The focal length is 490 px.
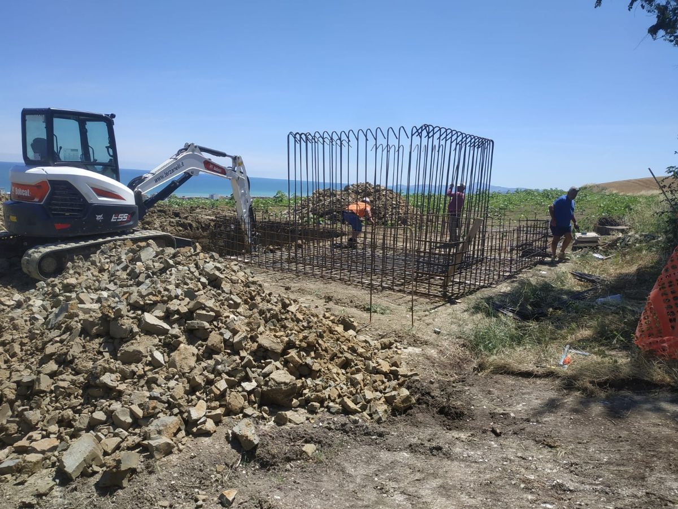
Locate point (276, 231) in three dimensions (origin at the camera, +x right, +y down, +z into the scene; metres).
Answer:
(-1.66, -0.62, 12.93)

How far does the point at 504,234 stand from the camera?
11211 millimetres

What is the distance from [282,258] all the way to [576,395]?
22.4 ft

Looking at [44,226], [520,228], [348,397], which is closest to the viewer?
[348,397]

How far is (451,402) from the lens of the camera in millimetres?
4387

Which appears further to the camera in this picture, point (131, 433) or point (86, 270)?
point (86, 270)

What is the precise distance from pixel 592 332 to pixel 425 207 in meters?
15.3

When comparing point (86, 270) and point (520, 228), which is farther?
point (520, 228)

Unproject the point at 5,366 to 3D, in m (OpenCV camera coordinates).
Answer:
(-2.87, 0.96, 4.21)

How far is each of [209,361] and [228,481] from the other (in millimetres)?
1240

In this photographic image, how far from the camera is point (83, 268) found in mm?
6148

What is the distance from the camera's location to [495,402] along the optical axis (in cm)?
443

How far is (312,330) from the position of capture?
504 centimetres

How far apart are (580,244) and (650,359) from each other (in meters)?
7.37

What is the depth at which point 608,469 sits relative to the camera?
3.33m

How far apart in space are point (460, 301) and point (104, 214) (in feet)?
19.8

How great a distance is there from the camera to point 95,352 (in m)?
4.18

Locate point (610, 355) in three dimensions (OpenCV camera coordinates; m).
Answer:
(2.89, 1.07, 5.21)

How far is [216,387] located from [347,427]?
1.11 meters

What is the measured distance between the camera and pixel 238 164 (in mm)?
11336

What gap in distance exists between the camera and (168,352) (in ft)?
14.0

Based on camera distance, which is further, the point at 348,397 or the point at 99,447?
the point at 348,397

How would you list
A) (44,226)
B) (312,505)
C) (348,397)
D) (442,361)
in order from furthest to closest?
1. (44,226)
2. (442,361)
3. (348,397)
4. (312,505)
